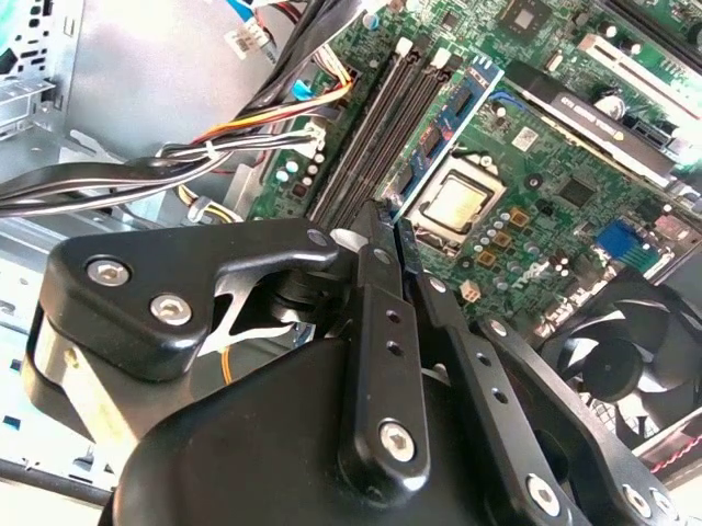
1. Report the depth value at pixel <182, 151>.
8.9 inches
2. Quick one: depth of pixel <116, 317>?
2.7 inches
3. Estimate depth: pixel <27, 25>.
9.4 inches
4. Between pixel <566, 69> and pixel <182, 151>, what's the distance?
8.6 inches
